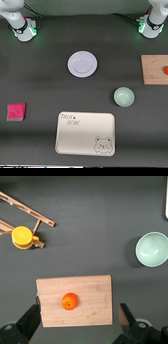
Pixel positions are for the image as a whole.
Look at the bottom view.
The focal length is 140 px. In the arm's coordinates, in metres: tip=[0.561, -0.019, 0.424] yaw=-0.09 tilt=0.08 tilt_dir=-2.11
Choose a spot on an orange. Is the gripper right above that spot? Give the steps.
Orange: pixel (69, 301)
Spot straight below the gripper: (90, 260)
Error right in the picture ≈ -0.084 m
Error up in the picture ≈ -0.159 m
Picture right, in the arm's axes = (cos(yaw), sin(yaw)) = (cos(-0.09), sin(-0.09)) = (0.996, -0.090)
Picture up, in the arm's axes = (-sin(yaw), cos(yaw)) = (0.090, 0.996)
Move = error right × picture right + error up × picture up = -0.084 × (0.996, -0.090) + (-0.159) × (0.090, 0.996) = (-0.098, -0.151) m
Goal = tip + move = (0.561, -0.019) + (-0.098, -0.151) = (0.463, -0.170) m
Length of the move = √((-0.098)² + (-0.151)²) = 0.180 m
Lined up (within 0.02 m)? 0.180 ≥ 0.02, so no
